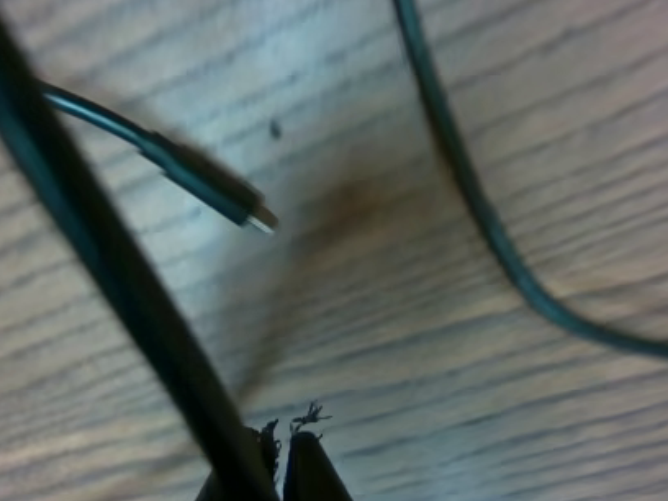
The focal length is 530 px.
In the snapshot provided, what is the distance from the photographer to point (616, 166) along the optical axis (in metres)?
0.134

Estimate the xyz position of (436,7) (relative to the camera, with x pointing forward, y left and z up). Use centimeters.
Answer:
(12.6, -2.3, 5.6)

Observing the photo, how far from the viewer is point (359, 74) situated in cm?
12.8

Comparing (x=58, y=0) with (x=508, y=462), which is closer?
(x=58, y=0)

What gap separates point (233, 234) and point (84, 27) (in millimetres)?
62

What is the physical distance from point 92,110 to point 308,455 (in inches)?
3.86

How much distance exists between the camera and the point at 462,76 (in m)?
0.129

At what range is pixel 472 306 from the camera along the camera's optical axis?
139 mm

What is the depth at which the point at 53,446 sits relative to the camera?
5.65 inches

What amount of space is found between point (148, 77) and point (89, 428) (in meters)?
0.097

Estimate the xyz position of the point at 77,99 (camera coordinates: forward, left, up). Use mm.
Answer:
(126, 63, 37)

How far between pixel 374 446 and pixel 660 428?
0.249 feet

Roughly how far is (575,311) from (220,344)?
0.092m

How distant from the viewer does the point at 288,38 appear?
0.414ft

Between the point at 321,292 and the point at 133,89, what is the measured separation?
0.226 feet

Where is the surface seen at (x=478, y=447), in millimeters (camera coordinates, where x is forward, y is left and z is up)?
(147, -39, -54)

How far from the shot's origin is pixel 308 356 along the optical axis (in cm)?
14.1

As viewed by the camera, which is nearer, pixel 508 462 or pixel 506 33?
pixel 506 33

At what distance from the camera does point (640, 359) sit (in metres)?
0.143

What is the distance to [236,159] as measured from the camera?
131 millimetres
